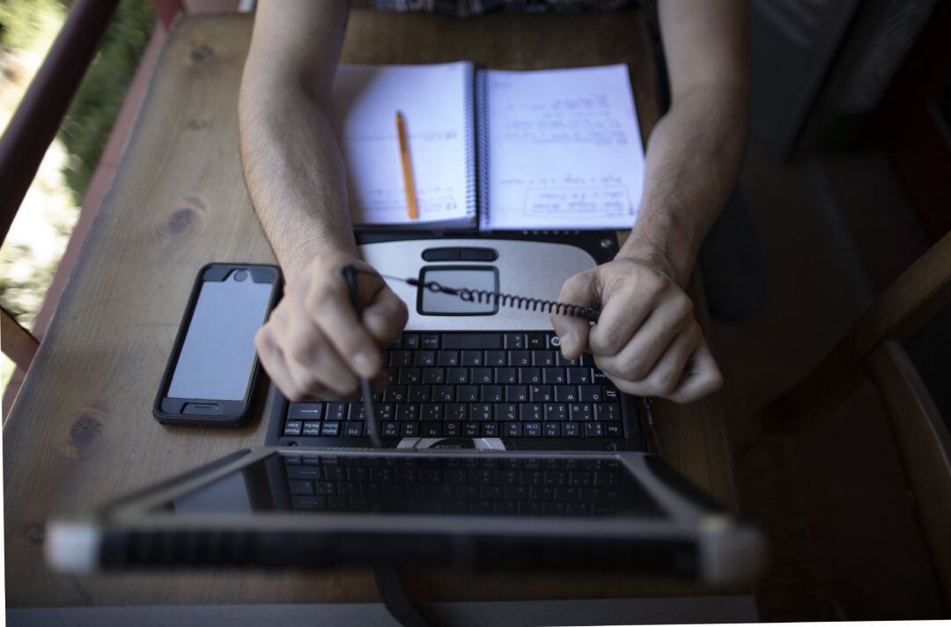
(1) Do you think the black phone case or the black pen is closer to the camera?
Solution: The black pen.
(2) Give me the range from the camera to the spiral notebook.
Solution: 71.8 cm.
(3) Depth reading at the smartphone?
Solution: 60.4 cm.
(4) Camera-to-point (x=372, y=202) range?
Solution: 68.3 cm.
(5) Let me check the distance from point (x=194, y=188) to the smartphone located at (x=217, y=347).
Solution: 17.3 cm.
(6) Between point (x=194, y=188) and point (x=143, y=446), what's closest to the camera?
Solution: Point (x=143, y=446).
